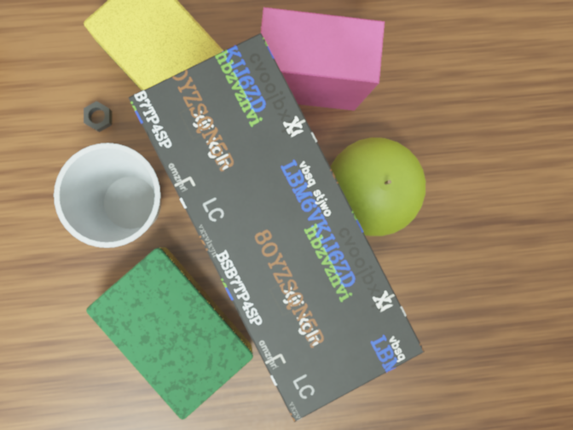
> Depth of the box at pixel <276, 226> from the viewer in cm?
27.9
> From this vantage point, how far off is the sponge at pixel <150, 38> in cm?
44.0
> Between point <368, 124> and point <298, 271>, what's closest to the camera?
point <298, 271>
> What's the z-distance of the cup at pixel <107, 195> from the camera in cm?
46.8
> Depth to point <120, 192>, please. [cm]
46.9
> Where along the depth axis is point <269, 380>, counting from the camera in cm?
47.6
> How far are the box at pixel <276, 226> and the cup at pixel <107, 195> from each other in cm?
23.2
